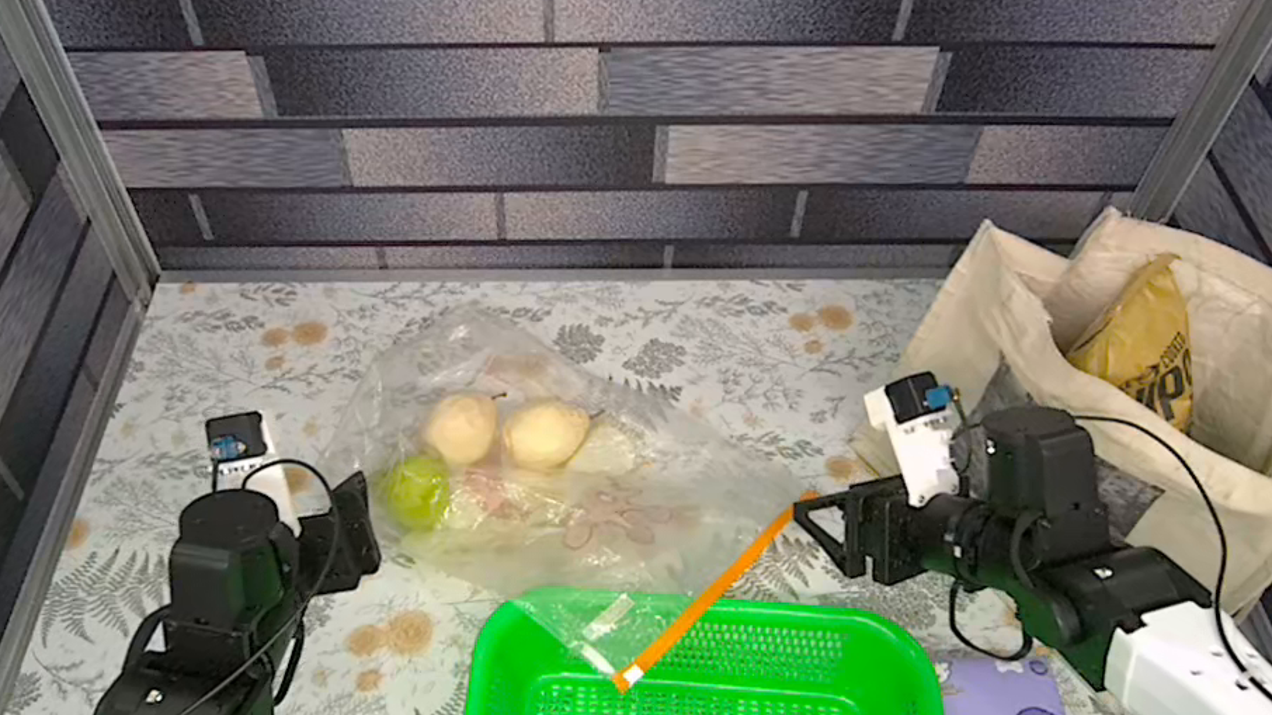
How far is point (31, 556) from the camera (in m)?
1.049
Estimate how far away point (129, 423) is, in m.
1.100
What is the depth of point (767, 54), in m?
1.053
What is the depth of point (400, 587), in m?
0.977
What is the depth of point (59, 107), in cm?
105.0
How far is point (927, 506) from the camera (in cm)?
73.2
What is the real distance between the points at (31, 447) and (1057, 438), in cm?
96.1
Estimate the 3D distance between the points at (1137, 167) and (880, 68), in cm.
34.5
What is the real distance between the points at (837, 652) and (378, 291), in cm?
67.2
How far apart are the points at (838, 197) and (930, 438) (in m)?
0.532
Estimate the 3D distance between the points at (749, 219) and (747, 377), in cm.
20.5
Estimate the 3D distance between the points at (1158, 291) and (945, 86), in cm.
33.4
